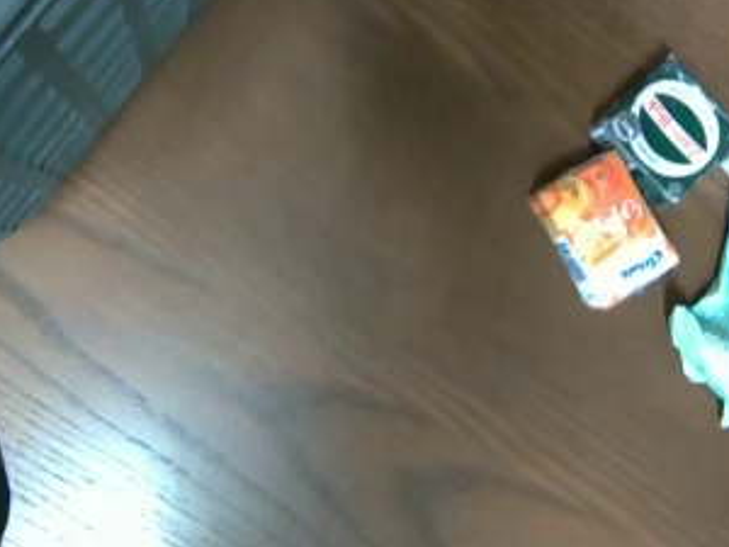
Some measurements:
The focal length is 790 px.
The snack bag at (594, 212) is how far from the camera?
About 16.9 in.

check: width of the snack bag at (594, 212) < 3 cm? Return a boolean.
False

